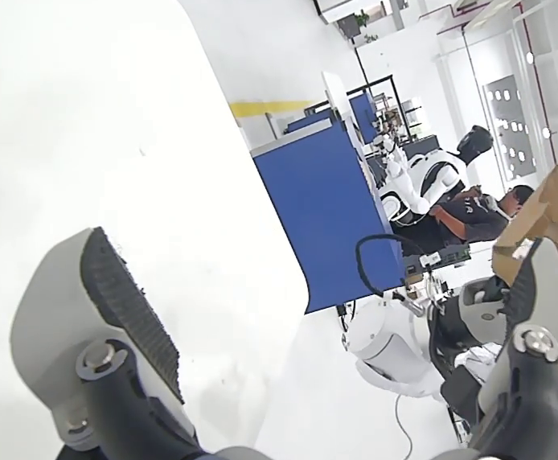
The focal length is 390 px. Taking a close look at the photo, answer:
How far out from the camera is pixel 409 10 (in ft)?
19.245

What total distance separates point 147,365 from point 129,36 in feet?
1.733

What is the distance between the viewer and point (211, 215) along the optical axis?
555 millimetres

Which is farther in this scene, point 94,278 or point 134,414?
point 94,278

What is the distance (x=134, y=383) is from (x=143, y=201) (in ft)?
1.264

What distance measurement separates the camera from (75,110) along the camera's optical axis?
1.299 ft

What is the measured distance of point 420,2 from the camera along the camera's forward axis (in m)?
5.804

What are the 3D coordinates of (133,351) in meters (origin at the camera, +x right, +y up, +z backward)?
(-0.030, -0.025, -0.086)

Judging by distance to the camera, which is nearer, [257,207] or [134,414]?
[134,414]

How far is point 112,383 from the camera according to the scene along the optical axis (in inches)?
3.13

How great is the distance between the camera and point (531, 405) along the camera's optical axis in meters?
0.066

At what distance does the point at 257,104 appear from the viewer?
2999mm

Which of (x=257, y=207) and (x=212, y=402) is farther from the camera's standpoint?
(x=257, y=207)

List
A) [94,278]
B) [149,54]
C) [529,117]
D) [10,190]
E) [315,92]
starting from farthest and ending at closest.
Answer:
[529,117]
[315,92]
[149,54]
[10,190]
[94,278]

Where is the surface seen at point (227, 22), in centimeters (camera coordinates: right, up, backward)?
(-38.4, 156.6, -298.1)

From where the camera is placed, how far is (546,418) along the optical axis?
6.4 centimetres

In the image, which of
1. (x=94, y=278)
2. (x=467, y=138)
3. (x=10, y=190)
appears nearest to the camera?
(x=94, y=278)

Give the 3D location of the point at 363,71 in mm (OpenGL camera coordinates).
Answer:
(1392, 2641, -6242)

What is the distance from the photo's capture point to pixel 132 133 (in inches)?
18.10

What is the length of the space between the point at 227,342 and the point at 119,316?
41.9 cm

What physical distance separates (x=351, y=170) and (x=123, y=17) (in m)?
0.833

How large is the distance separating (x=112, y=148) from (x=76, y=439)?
38.4cm
